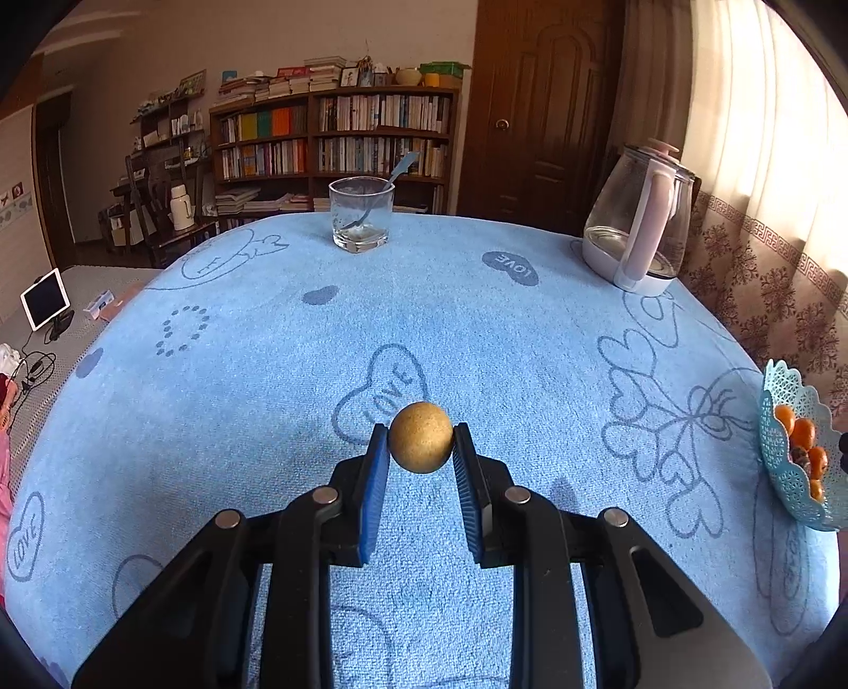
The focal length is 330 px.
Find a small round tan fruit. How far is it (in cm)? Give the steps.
Pixel: (420, 447)
Endpoints: (389, 438), (453, 438)
Size in the image = 453 - 389 = 64 px
Real size ≈ 2.3 cm
Depth = focal length · real size / size in the image = 330 · 2.3 / 64 = 11.9 cm
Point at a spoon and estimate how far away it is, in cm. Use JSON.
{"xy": [405, 165], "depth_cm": 29.5}
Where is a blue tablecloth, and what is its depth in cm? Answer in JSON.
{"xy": [265, 381], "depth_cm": 19.9}
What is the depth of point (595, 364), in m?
0.240
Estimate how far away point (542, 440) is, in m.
0.187
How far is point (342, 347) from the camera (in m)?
0.230
